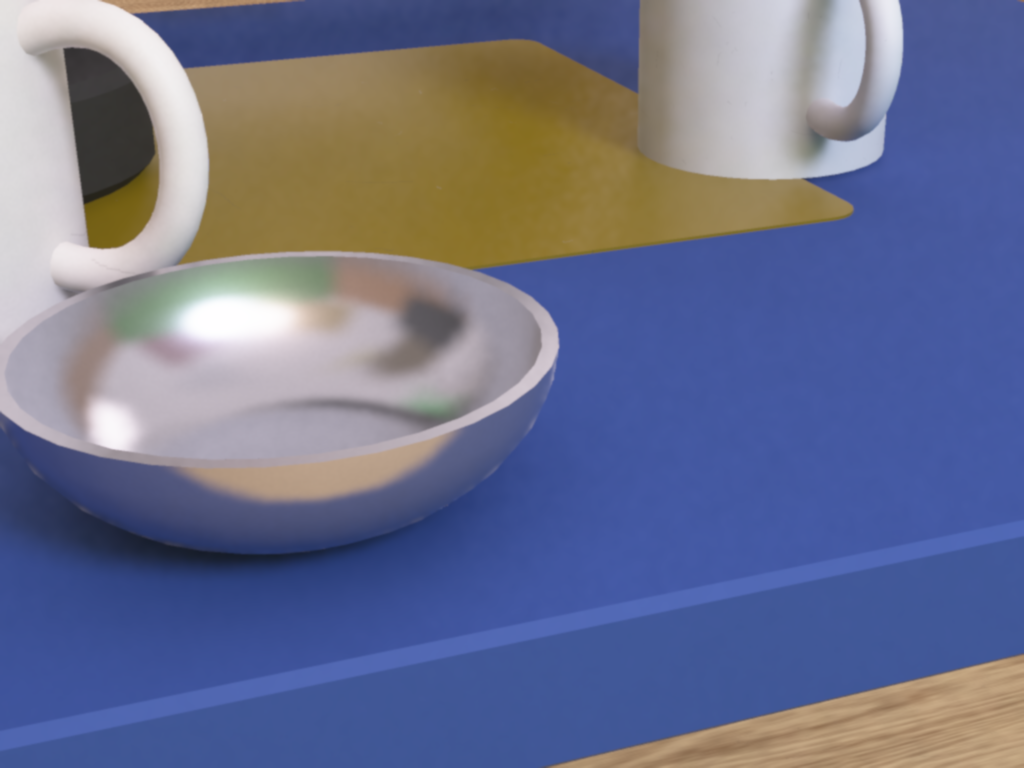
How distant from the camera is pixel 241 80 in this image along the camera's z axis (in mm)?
606

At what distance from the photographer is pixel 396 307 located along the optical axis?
324mm

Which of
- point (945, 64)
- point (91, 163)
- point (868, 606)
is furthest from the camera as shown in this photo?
point (945, 64)

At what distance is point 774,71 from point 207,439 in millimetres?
229

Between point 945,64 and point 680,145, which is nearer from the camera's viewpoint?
point 680,145

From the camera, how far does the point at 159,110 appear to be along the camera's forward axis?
31.6cm

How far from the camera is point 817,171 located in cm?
47.4

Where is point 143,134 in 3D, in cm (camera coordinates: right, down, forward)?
(-11.2, -7.6, 47.9)

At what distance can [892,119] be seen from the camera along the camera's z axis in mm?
540

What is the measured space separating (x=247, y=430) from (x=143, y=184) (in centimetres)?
19.2

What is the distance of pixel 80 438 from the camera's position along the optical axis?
11.46 inches

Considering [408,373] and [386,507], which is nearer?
[386,507]

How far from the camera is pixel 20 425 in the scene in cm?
25.2

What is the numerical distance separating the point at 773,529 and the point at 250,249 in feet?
0.634

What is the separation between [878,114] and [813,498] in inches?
7.15

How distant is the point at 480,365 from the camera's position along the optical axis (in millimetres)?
309

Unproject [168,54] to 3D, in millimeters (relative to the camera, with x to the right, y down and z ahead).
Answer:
(-69, -66, 316)
